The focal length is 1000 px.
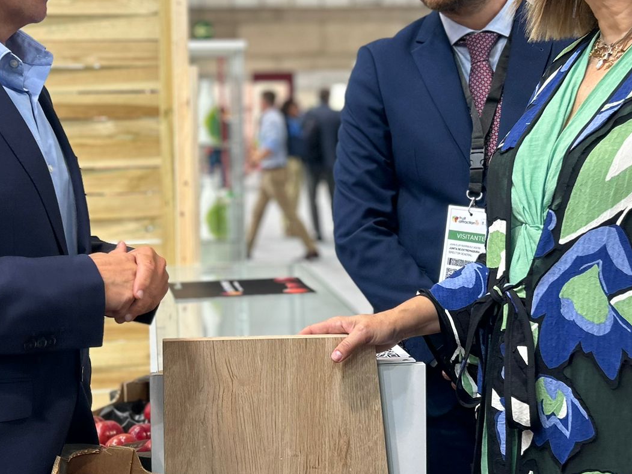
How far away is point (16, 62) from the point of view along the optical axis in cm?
155

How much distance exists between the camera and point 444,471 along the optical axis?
6.54ft

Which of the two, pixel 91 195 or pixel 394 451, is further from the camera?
pixel 91 195

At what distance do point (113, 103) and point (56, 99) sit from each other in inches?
8.2

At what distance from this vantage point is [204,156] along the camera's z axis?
8441mm

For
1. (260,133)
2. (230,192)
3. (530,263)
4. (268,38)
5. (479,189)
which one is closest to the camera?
(530,263)

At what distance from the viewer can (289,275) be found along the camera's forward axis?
3.01 m

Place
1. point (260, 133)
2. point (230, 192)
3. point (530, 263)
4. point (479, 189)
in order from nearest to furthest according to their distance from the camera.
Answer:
1. point (530, 263)
2. point (479, 189)
3. point (230, 192)
4. point (260, 133)

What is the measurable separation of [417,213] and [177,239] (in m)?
1.73

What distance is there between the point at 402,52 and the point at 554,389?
39.8 inches

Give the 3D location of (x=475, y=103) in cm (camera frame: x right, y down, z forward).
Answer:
(32, -27, 205)

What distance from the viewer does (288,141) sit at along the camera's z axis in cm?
1202

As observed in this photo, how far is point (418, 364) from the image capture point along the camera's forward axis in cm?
151

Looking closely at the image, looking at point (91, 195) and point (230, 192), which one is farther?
point (230, 192)

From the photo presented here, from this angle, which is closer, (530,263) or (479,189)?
(530,263)

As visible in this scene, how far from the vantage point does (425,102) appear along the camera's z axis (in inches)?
80.6

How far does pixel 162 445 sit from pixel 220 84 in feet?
29.6

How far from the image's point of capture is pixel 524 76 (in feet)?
6.63

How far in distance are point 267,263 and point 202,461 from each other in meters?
1.89

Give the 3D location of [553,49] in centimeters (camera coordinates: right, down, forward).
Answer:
(48, -38, 206)

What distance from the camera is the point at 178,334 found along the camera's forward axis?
239cm

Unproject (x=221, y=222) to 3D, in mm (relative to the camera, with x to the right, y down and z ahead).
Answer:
(-817, -122, 8582)

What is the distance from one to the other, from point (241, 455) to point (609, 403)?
0.53 metres
